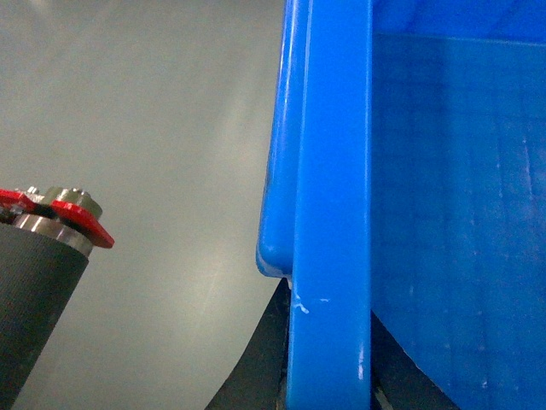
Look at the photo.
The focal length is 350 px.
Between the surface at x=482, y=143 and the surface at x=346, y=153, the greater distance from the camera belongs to the surface at x=482, y=143.
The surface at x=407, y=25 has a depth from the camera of 25.5 cm.
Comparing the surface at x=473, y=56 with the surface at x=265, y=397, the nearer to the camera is the surface at x=265, y=397.
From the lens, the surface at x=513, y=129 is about 24.7 cm away.
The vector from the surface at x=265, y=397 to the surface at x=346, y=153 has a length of 4.8 cm.
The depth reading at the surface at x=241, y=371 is 6.1 cm.
